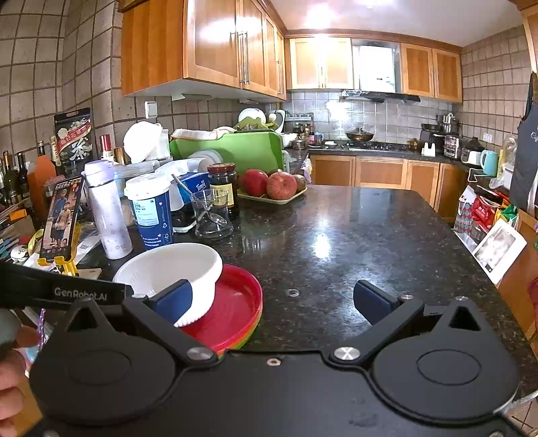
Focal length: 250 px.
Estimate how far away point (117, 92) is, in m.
0.80
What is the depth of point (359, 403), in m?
0.04
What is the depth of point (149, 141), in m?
0.55
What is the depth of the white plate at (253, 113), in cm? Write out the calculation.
True size ≈ 21.7 cm
Opposite edges: (239, 114), (265, 116)
Size in pixels = √((265 - 239)² + (116 - 114)²) = 26 px
Depth = focal length · true size / size in pixels = 250 · 21.7 / 26 = 208.7 cm
